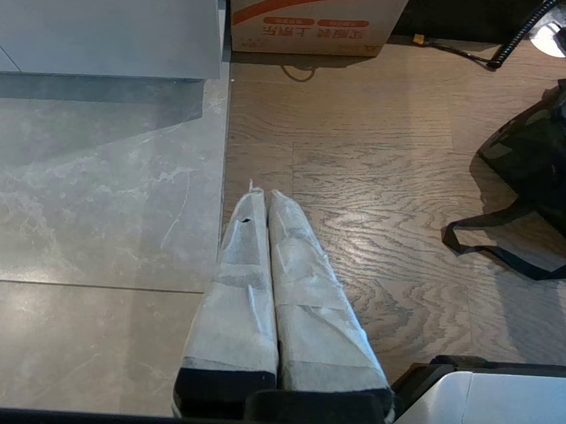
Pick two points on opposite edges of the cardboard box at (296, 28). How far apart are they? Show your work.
Actual span: about 30.4 cm
Edges: (231, 28), (393, 28)
Span in the image = 393 - 231 = 162 px
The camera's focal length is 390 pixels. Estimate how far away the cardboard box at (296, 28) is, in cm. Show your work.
Distance from the camera = focal length * actual span / span in the image = 390 * 30.4 / 162 = 73.2 cm
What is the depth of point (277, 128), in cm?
77.3
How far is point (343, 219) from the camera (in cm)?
72.0
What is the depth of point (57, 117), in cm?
78.5
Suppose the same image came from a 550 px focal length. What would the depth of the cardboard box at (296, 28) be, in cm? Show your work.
Distance from the camera = focal length * actual span / span in the image = 550 * 30.4 / 162 = 103.2 cm
